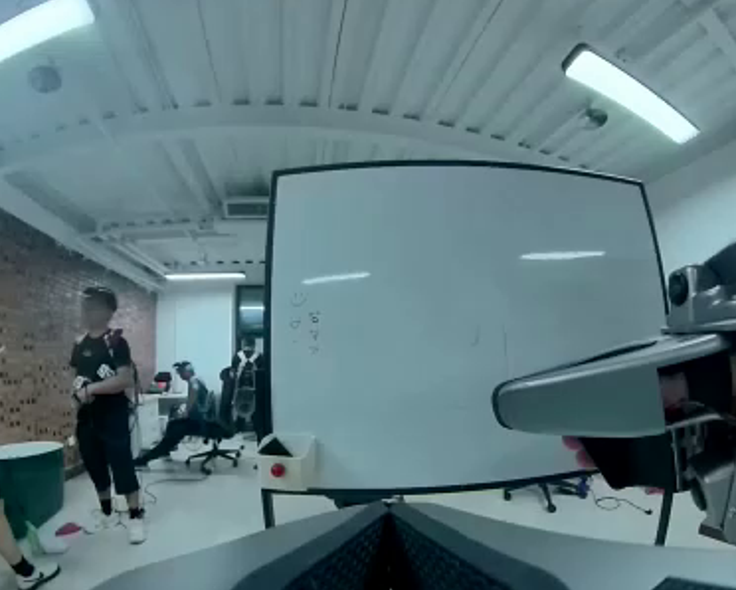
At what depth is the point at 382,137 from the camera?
2.207 metres

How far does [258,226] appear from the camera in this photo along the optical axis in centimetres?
315.6

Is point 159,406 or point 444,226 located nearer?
point 444,226

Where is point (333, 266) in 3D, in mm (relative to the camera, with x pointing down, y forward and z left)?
(-76, 794, 91)

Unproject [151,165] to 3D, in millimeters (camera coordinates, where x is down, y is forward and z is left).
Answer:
(-1273, 2451, 2004)

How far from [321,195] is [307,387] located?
531 millimetres

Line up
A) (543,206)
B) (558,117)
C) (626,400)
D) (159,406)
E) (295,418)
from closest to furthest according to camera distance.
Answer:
(626,400)
(295,418)
(543,206)
(558,117)
(159,406)

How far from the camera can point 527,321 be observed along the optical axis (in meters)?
0.720

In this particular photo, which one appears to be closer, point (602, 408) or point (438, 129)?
point (602, 408)

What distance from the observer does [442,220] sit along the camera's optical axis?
2.634ft

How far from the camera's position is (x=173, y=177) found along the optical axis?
2692mm

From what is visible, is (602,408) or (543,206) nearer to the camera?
(602,408)

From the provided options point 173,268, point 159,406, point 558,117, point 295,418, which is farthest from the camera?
point 173,268

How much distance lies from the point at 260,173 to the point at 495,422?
9.898ft

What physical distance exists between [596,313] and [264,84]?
2343 mm

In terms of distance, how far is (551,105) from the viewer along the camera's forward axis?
1.999 m

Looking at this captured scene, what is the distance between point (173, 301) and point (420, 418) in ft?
16.914

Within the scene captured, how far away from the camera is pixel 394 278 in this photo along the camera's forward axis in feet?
2.536

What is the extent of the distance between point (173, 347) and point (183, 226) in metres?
2.306

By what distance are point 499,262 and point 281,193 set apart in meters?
0.642

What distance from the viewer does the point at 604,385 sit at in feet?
0.293

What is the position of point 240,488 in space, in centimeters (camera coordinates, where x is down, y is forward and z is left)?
(185.9, 246.0, 131.2)

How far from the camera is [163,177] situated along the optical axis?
2657 millimetres
